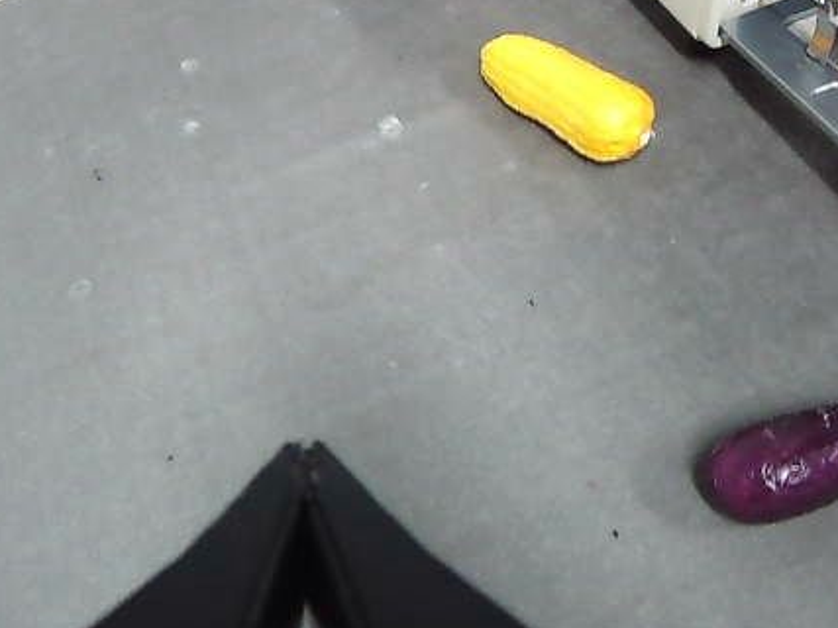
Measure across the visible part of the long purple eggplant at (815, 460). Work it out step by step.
Actual size ≈ 3.9 cm
Opposite edges: (802, 413), (828, 504)
Apparent size = √((828 − 802)² + (504 − 413)²) = 95 px
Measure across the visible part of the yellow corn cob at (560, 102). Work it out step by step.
Actual size ≈ 4.5 cm
Opposite edges: (548, 128), (583, 60)
Apparent size = √((583 − 548)² + (128 − 60)²) = 76 px
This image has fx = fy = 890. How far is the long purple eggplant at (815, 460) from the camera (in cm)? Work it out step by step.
Distance = focal length × actual size ÷ apparent size = 890 × 3.9 ÷ 95 = 36.5 cm
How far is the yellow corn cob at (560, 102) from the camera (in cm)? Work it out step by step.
Distance = focal length × actual size ÷ apparent size = 890 × 4.5 ÷ 76 = 52.7 cm
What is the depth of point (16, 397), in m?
0.54
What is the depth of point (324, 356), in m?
0.50
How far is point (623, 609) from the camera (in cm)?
39.0
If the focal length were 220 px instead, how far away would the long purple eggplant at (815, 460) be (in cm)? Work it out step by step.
Distance = focal length × actual size ÷ apparent size = 220 × 3.9 ÷ 95 = 9.0 cm
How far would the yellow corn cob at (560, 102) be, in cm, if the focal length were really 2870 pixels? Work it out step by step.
Distance = focal length × actual size ÷ apparent size = 2870 × 4.5 ÷ 76 = 169.9 cm
